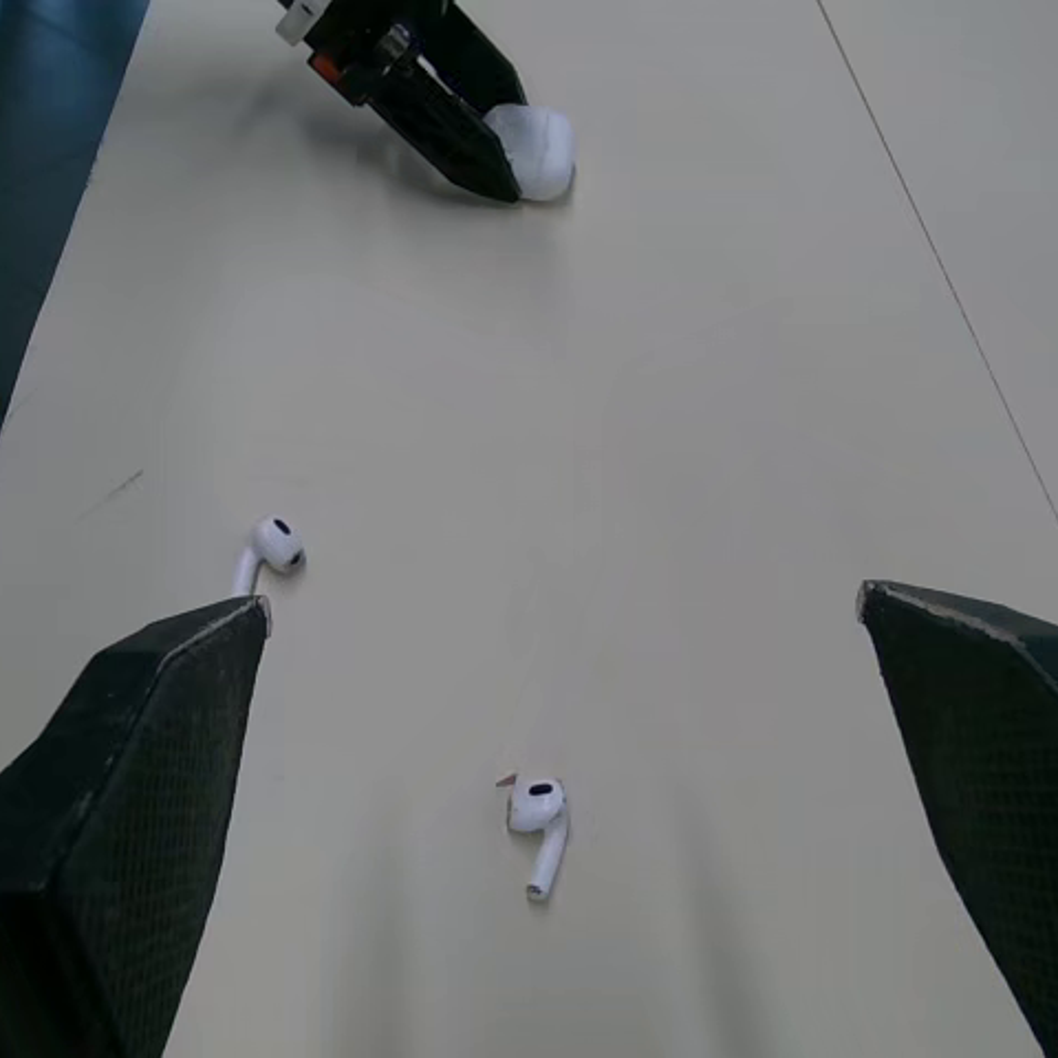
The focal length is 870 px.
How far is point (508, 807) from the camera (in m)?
0.236
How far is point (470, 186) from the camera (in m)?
0.365
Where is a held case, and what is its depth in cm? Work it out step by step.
Pixel: (536, 150)
Edges: (519, 105), (562, 197)
Span in the image = sqrt((562 - 519)^2 + (197 - 105)^2) = 102 px
True span: about 4.5 cm
Distance = focal length * true span / span in the image = 870 * 4.5 / 102 = 38.4 cm
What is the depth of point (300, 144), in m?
0.374
